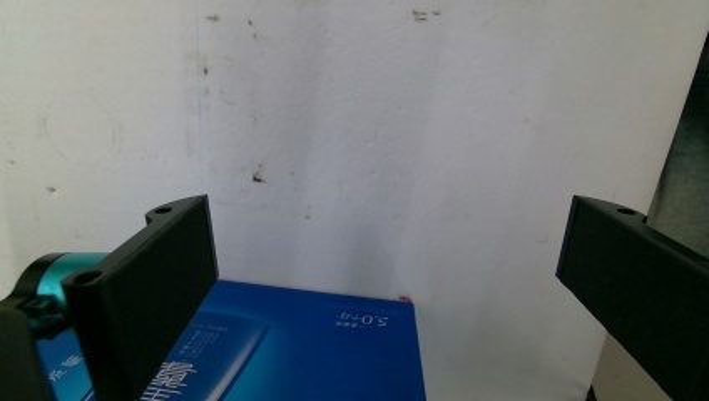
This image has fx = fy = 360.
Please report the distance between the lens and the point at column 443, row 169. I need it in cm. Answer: approx. 23.6 cm
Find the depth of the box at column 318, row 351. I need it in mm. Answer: approx. 202 mm
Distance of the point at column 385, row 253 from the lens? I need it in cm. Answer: approx. 25.5 cm
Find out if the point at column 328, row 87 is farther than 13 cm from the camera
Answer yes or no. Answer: yes
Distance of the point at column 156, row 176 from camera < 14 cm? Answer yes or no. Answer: no
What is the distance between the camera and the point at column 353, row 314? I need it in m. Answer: approx. 0.240 m
